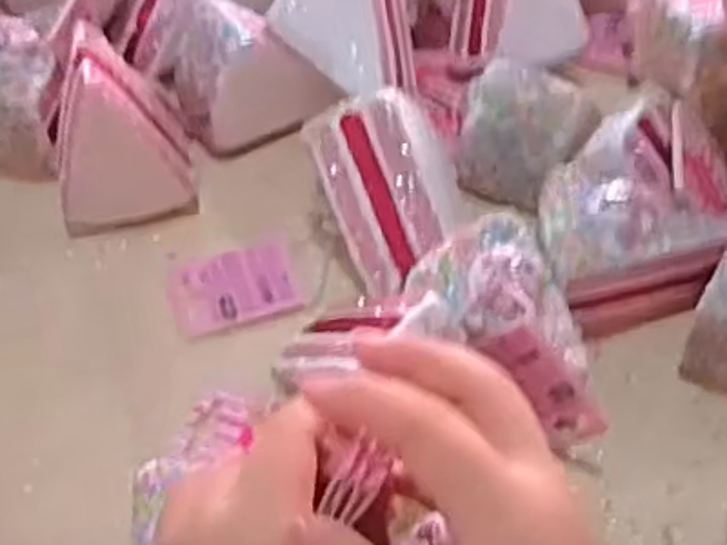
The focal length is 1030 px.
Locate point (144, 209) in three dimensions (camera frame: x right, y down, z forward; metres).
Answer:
(-0.106, -0.030, 0.524)

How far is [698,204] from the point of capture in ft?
1.515

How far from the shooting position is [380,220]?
0.489 m

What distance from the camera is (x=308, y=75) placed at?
0.544m

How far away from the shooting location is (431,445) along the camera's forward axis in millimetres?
270

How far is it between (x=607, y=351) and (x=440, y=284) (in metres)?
0.095

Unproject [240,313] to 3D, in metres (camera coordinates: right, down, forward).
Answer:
(-0.057, 0.021, 0.498)

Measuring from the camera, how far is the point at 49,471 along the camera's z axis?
1.462 feet

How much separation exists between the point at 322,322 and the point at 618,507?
0.157 m

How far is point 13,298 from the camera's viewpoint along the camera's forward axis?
20.08 inches

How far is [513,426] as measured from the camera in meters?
0.291

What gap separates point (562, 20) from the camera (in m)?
0.560

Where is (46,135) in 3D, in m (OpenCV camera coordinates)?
(-0.159, -0.068, 0.546)

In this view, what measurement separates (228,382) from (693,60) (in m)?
0.263

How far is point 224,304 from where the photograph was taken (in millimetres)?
501
